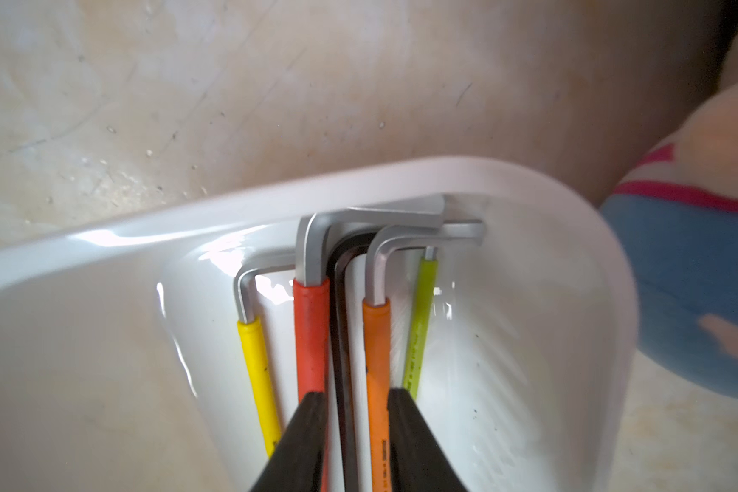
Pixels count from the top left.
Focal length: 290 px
Prompt: is the lime-green hex key near [428, 266] left of the jaws
[1] Yes
[2] No
Response: 2

Prompt: Moving forward 7cm along where it's aimed, does the hand stay short of the lime-green hex key near [428, 266]?
[1] No
[2] Yes
Response: 1

Prompt: For the lime-green hex key near [428, 266], give the up-or-down offset from the gripper's boresight in the wrist image.
[1] up by 2.9cm
[2] down by 2.9cm
Response: 1

